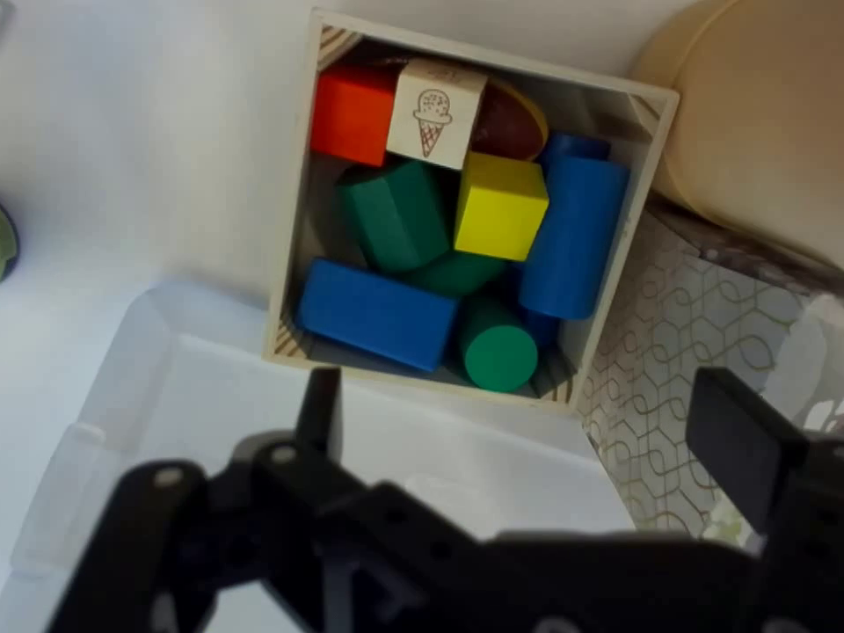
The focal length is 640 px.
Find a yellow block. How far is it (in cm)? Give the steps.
Position in the image: (503, 196)
Endpoints: (493, 256), (510, 159)
Size in the image = √((510 - 493)² + (256 - 159)²) = 98 px
True size ≈ 3.9 cm
Distance from the camera = focal length × true size / size in the image = 640 × 3.9 / 98 = 25.5 cm
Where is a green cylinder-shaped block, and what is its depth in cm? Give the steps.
Position in the image: (495, 341)
Endpoints: (464, 303), (519, 386)
Size in the image = √((519 - 464)² + (386 - 303)²) = 100 px
True size ≈ 4.2 cm
Distance from the camera = focal length × true size / size in the image = 640 × 4.2 / 100 = 26.9 cm
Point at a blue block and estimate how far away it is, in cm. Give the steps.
Position in the image: (366, 310)
Endpoints: (304, 291), (448, 338)
Size in the image = √((448 - 304)² + (338 - 291)²) = 151 px
True size ≈ 5.9 cm
Distance from the camera = focal length × true size / size in the image = 640 × 5.9 / 151 = 25.0 cm
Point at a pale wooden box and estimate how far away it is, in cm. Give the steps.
Position in the image: (616, 108)
Endpoints: (420, 385), (496, 51)
Size in the image = √((496 - 420)² + (385 - 51)²) = 343 px
True size ≈ 12.9 cm
Distance from the camera = focal length × true size / size in the image = 640 × 12.9 / 343 = 24.1 cm
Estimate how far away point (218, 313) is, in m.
0.306
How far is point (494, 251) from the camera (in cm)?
25.2
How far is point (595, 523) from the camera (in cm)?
34.3
